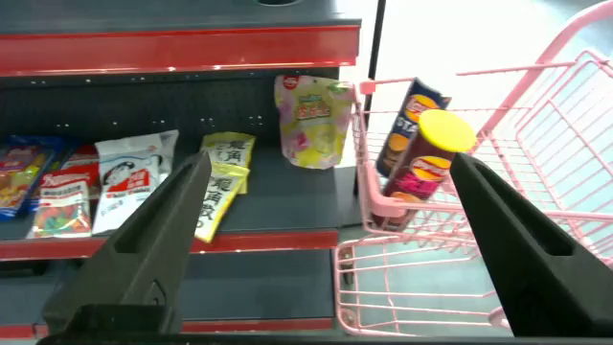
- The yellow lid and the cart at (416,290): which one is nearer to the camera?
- The yellow lid
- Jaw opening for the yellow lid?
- Approximately 2.7 in
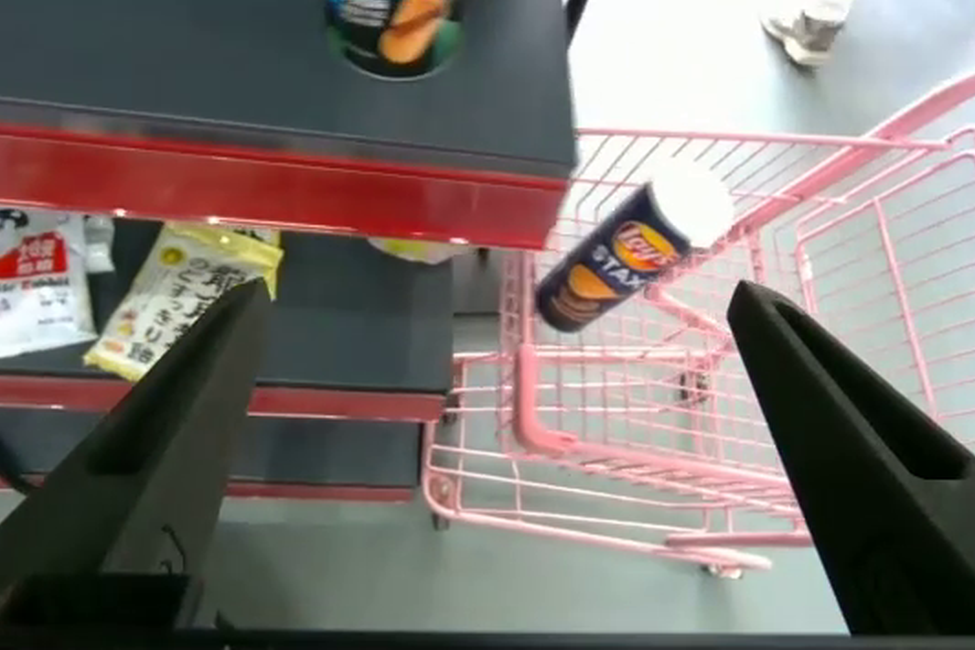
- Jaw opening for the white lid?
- Approximately 2.7 in
